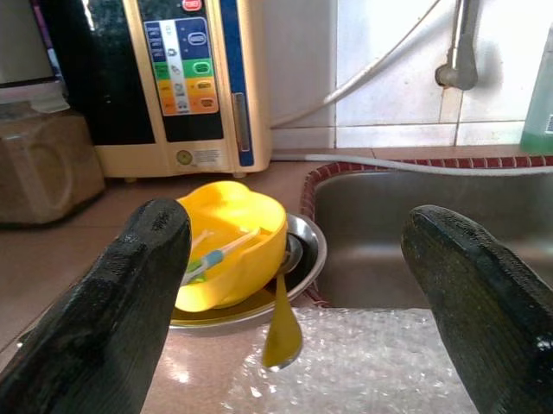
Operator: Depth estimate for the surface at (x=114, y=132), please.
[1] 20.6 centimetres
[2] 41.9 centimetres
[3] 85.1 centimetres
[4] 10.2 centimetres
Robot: [2] 41.9 centimetres
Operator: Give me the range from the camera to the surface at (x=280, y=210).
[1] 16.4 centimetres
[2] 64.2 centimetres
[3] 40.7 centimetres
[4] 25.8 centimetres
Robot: [4] 25.8 centimetres
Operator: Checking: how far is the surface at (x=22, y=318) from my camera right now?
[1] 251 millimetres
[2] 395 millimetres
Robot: [1] 251 millimetres
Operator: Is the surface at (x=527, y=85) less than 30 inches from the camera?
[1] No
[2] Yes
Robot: [2] Yes
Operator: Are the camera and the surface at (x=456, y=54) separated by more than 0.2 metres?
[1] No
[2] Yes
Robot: [2] Yes
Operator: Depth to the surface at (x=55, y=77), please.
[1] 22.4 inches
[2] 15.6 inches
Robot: [2] 15.6 inches
